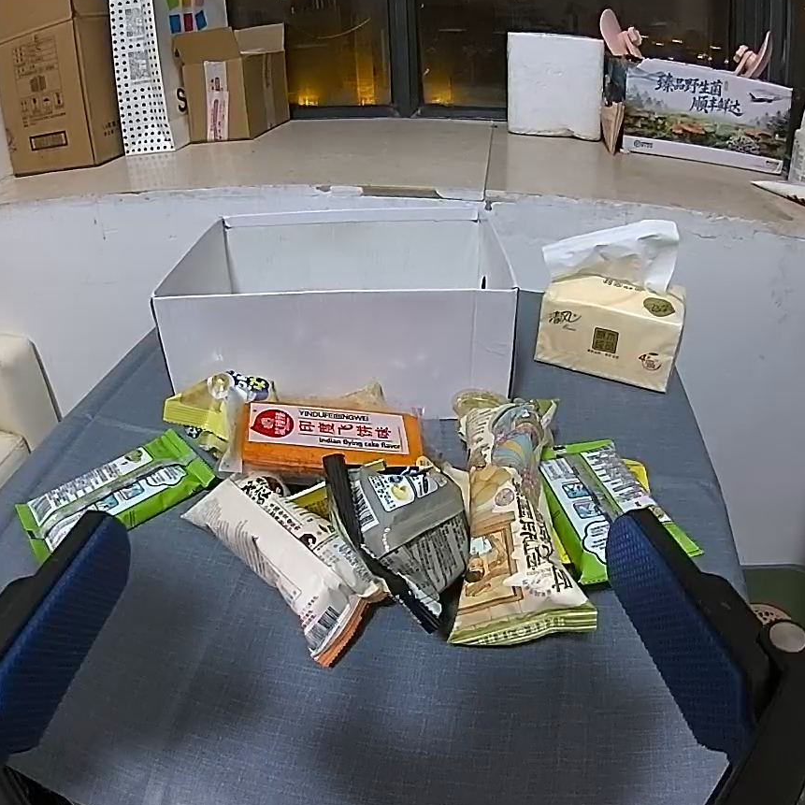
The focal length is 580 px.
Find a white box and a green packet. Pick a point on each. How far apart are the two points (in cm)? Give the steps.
White box: at (317, 300), depth ≈ 42.5 cm
Green packet: at (162, 473), depth ≈ 40.9 cm
Offset across the image ≈ 17.5 cm
Depth offset = 42.5 − 40.9 = 1.6 cm
Straight-line distance = √(offset across the image² + depth offset²) = √(17.5² + 1.6²) = 17.6 cm
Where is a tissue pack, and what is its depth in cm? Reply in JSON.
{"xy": [618, 330], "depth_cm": 47.7}
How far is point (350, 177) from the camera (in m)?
0.690
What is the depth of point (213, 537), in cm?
37.5
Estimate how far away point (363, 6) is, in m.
1.015
